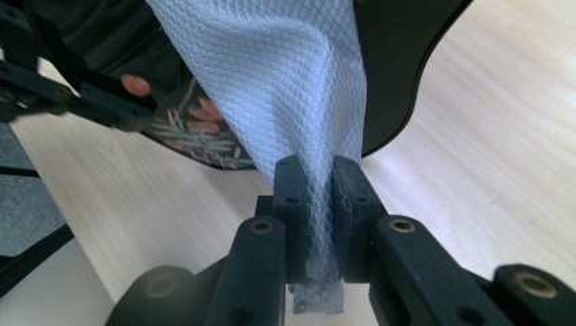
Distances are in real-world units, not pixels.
### From the point at (146, 224), how far is the point at (173, 209)? Answer in a sentence.
The point at (146, 224) and the point at (173, 209) are 2.8 centimeters apart.

### From the point at (314, 272), how far is the point at (408, 185)? Answer in a sentence.
The point at (314, 272) and the point at (408, 185) are 17.4 centimeters apart.

### From the point at (372, 143), how far is the point at (542, 82)? Answer in a sentence.
The point at (372, 143) and the point at (542, 82) are 16.4 centimeters apart.

